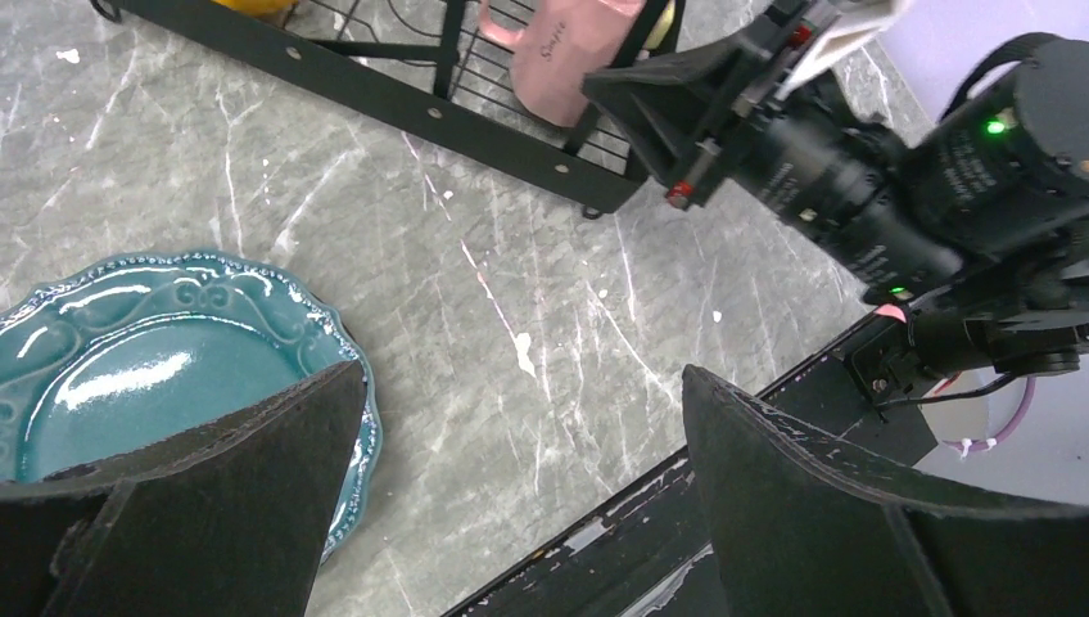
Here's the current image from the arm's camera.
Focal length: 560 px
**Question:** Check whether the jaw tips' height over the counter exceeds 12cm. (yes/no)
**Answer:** yes

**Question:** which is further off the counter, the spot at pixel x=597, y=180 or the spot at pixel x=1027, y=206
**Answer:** It's the spot at pixel x=1027, y=206.

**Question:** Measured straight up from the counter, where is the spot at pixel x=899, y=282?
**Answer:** It's 20.7cm up.

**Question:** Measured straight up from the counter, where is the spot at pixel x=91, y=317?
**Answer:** Its height is 4.1cm.

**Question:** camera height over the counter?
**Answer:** It's 38.2cm up.

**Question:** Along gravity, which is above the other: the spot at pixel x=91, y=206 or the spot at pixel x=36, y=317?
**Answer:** It's the spot at pixel x=36, y=317.

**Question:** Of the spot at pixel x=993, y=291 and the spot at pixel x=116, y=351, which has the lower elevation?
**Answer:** The spot at pixel x=116, y=351 is lower.

